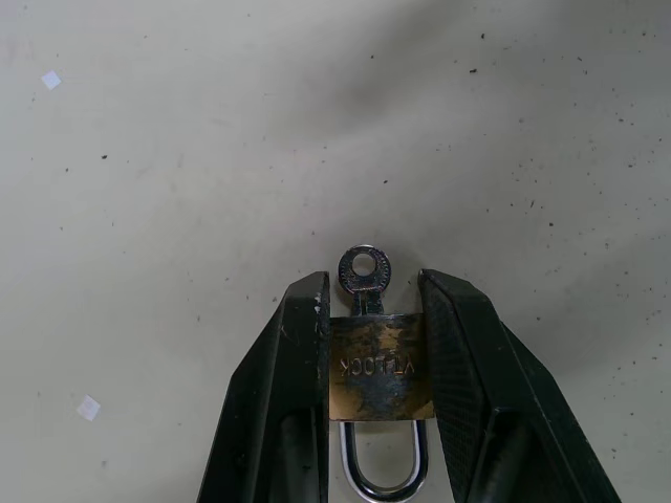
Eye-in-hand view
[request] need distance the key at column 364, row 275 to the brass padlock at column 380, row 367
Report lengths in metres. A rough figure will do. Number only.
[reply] 0.02
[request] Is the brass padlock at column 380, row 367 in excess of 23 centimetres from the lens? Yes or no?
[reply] no
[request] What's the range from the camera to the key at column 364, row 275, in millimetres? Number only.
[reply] 94
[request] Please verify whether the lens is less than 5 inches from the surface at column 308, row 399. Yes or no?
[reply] yes
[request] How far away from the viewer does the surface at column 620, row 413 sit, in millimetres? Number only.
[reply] 93
